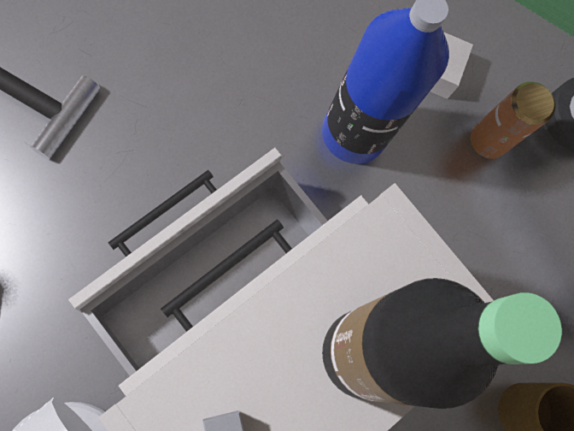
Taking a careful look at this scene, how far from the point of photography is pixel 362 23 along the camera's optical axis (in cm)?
94.3

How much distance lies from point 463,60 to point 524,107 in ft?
0.452

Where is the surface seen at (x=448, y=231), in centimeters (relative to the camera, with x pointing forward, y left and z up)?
(88.9, -20.8, -2.0)

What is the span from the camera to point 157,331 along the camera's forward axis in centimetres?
79.7

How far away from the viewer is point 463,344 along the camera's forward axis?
332 mm

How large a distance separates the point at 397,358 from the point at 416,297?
0.036m

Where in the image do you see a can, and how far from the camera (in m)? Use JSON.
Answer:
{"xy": [512, 120], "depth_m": 0.805}

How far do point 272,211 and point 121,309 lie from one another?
0.213 metres

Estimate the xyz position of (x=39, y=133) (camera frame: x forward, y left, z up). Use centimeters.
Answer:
(83.5, 30.1, 9.9)

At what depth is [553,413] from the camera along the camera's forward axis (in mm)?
840

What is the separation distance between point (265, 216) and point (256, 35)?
25.4 cm

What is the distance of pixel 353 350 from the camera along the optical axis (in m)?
0.464

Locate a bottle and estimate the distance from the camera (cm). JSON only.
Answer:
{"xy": [436, 343], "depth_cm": 36.0}

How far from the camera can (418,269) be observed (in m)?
0.611

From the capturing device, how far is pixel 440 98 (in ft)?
3.054

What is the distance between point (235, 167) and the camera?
0.874 metres

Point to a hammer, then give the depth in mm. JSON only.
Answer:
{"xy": [8, 82], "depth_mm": 838}

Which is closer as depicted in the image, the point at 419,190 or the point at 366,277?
the point at 366,277
